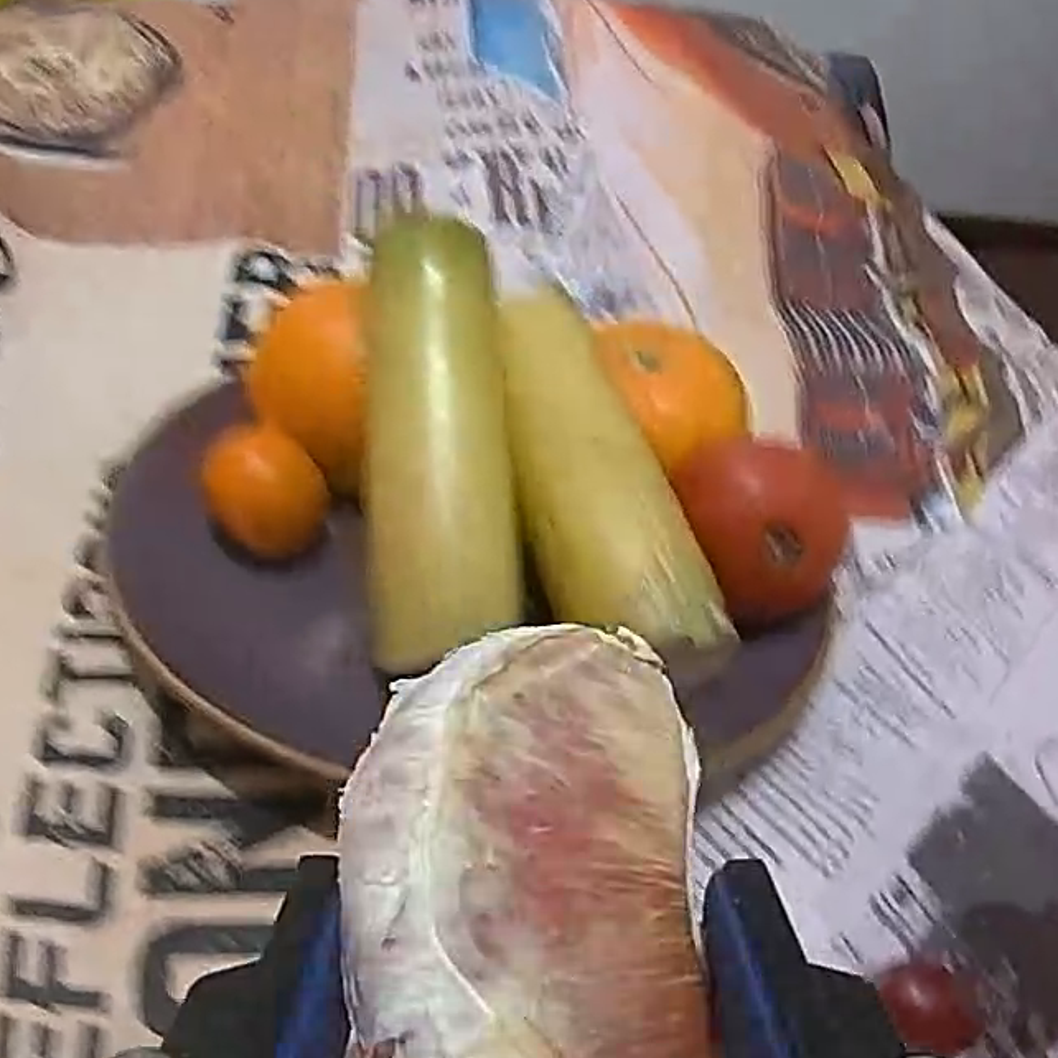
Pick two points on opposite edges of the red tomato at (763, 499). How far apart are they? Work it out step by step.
Actual size: about 4.7 cm
Endpoints: (736, 437), (812, 609)
Apparent size = sqrt((812 - 736)^2 + (609 - 437)^2) = 188 px
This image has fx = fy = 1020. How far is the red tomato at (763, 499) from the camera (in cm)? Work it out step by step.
Distance from the camera = focal length * actual size / apparent size = 1020 * 4.7 / 188 = 25.5 cm
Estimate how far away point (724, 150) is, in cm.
43.5
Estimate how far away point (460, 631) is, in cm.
21.4
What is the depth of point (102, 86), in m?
0.409
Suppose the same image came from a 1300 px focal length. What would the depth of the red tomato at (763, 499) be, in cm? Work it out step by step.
Distance from the camera = focal length * actual size / apparent size = 1300 * 4.7 / 188 = 32.5 cm
